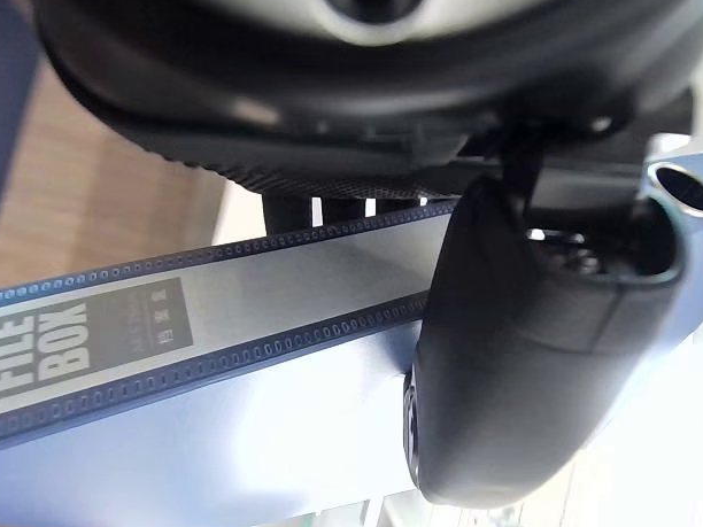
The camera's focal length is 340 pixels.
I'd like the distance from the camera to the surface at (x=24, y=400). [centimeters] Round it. It's about 7 cm away.
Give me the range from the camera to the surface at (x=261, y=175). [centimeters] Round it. Somewhere near 7 cm.
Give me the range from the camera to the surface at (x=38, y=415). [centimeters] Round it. About 7 cm from the camera.
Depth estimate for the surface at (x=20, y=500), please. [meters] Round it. 0.08 m.
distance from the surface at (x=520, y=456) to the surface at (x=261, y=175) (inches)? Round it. Estimated: 3 in.
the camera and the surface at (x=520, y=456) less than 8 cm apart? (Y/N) Y
